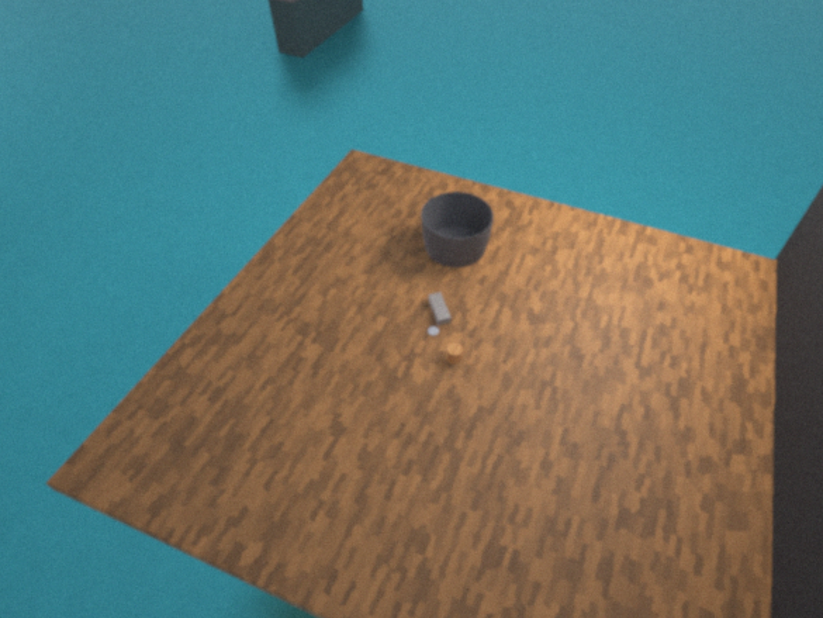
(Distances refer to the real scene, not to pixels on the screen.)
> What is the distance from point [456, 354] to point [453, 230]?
37.3 cm
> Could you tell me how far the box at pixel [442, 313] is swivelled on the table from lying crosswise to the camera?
75°
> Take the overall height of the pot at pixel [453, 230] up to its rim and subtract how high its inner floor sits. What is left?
9.1 cm
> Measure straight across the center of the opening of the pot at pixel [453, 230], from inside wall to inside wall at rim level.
15.2 cm
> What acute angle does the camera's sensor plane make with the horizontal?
41°
